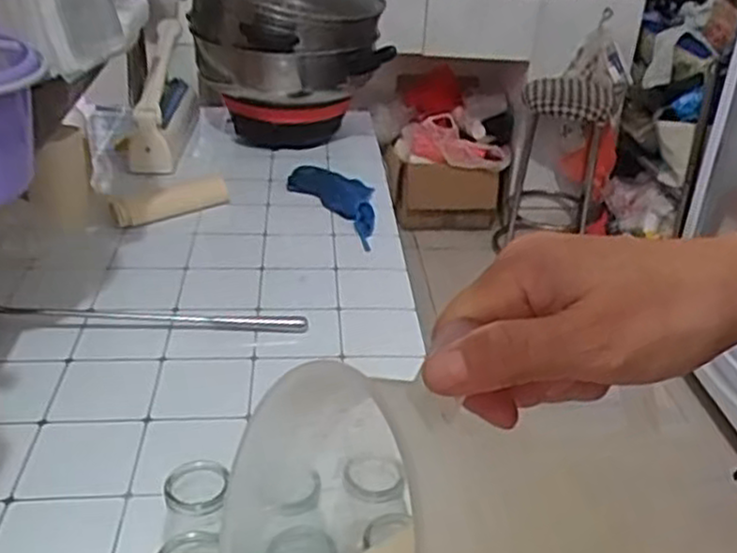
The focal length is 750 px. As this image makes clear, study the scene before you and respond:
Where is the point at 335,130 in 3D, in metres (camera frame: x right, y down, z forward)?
(-0.062, -0.277, 1.426)

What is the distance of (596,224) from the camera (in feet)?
8.64

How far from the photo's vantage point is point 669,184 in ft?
7.84

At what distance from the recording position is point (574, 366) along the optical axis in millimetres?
257

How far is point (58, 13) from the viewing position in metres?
0.76

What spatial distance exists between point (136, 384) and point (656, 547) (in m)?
0.60

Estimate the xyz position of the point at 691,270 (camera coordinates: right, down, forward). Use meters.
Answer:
(0.117, -0.002, 0.266)

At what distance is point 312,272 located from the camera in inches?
40.48

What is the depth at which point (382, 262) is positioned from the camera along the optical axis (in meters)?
1.06

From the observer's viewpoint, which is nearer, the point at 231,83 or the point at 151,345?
the point at 151,345

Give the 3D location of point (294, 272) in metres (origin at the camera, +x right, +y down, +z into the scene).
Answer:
(-0.099, -0.005, 1.024)

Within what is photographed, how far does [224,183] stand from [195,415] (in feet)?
1.90

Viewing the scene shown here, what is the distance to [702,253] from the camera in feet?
0.90

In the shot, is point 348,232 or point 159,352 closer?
point 159,352

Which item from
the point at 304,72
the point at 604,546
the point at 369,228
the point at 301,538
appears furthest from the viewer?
the point at 304,72

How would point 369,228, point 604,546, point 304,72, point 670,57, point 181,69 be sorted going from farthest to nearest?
point 670,57 > point 181,69 > point 304,72 > point 369,228 > point 604,546

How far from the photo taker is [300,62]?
4.181 feet

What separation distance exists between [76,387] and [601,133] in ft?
7.00

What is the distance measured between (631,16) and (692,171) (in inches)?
27.42

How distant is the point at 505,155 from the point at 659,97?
1.831 ft

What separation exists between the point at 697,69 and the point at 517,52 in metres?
0.65

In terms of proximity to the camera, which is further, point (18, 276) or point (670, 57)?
point (670, 57)

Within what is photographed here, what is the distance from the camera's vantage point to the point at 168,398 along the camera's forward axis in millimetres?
802
